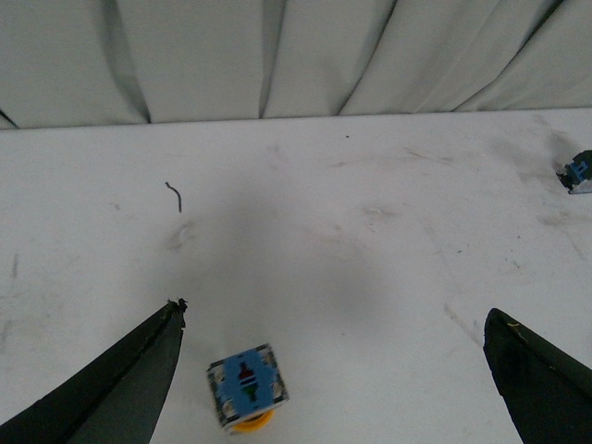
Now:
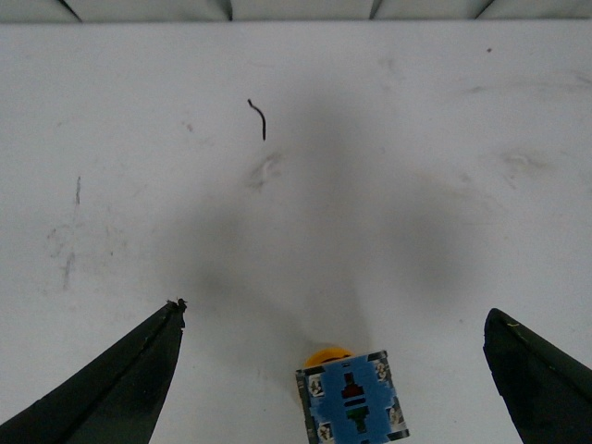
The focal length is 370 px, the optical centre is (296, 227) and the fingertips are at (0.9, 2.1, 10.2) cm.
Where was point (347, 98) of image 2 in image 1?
[245, 176]
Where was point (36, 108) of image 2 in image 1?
out of view
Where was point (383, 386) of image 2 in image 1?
[268, 368]
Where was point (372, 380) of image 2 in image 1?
[260, 365]
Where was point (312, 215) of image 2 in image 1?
[222, 266]
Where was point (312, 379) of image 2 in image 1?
[216, 370]
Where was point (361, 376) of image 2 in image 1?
[251, 363]
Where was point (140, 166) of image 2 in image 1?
[73, 241]
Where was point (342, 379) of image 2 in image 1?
[238, 367]
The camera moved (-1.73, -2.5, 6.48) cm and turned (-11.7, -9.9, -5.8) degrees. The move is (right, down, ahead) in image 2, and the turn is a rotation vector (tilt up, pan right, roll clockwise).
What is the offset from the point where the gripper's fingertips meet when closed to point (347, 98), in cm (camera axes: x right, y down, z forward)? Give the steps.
In image 1: (245, 176)
Lens distortion: small
Without the rotation = (245, 176) rotated by (11.7, 9.9, 5.8) degrees = (318, 94)
Shift in x = 318 - 347 = -29 px
Pixels from centre = 318 - 296 = 22 px
Depth = (focal length * move right - pixels from centre * move ahead) / shift = (370 * (-1.73) - 22 * 6.48) / (-29) = (-640.1 - 142.56) / (-29) = -782.66 / (-29) = 27.0 cm
Right of the camera = (x - centre x) * depth / focal length = (347 - 296) * 27.0 / 370 = 3.7 cm
Down from the camera = (y - centre y) * depth / focal length = (98 - 227) * 27.0 / 370 = -9.4 cm
Offset = (right, down, depth) - fingertips = (3.7, -9.4, 27.0) - (0.9, 2.1, 10.2) = (2.8, -11.5, 16.8) cm
Between the fingers? no
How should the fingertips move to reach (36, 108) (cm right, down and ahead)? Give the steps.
In image 1: out of view, so can't triangulate
Estimated depth: about 25.4 cm
Right of the camera: about -18.1 cm
Down from the camera: about -8.3 cm
Offset = (right, down, depth) - fingertips = (-18.1, -8.3, 25.4) - (0.9, 2.1, 10.2) = (-19.0, -10.4, 15.2) cm
Between the fingers? no
